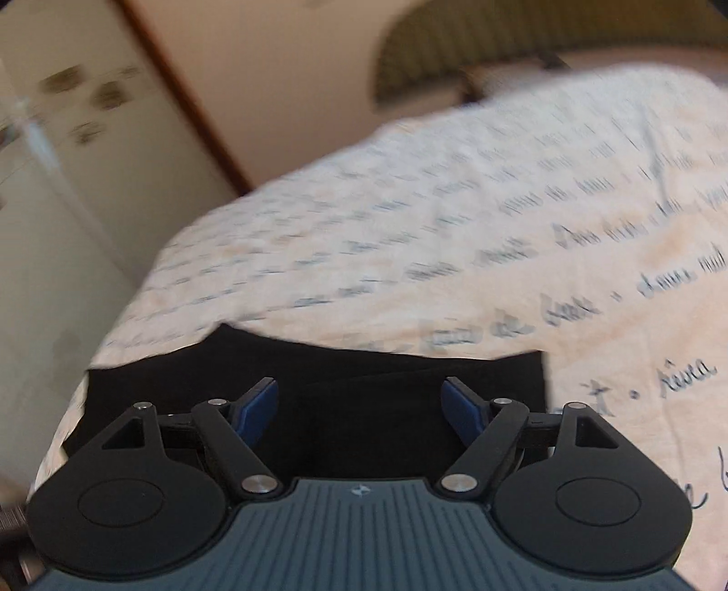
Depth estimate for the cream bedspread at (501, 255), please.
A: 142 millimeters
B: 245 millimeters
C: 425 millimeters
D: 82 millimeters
B
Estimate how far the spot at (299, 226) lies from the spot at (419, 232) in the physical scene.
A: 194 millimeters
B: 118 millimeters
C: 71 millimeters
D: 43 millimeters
A
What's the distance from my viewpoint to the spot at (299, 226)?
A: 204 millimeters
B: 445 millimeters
B
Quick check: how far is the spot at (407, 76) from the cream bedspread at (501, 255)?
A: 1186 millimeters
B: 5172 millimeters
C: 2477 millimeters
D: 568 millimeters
A
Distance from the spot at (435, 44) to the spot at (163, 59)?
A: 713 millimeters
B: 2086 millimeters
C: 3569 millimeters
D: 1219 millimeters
D
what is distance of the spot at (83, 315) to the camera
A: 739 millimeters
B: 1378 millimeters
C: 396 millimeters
A
